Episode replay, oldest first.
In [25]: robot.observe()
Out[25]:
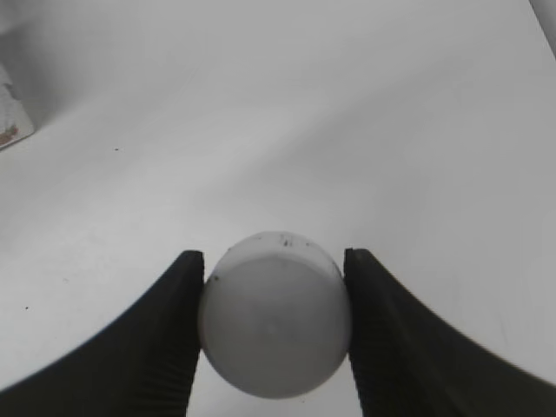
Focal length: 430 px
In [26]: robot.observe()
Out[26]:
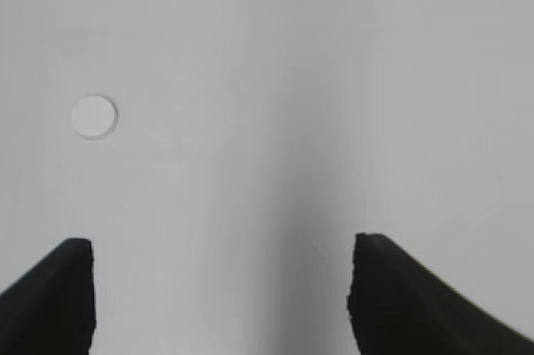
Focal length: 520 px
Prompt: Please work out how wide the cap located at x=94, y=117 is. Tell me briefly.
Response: 4.3 centimetres wide.

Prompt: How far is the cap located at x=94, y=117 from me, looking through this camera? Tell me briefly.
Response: About 47.3 centimetres.

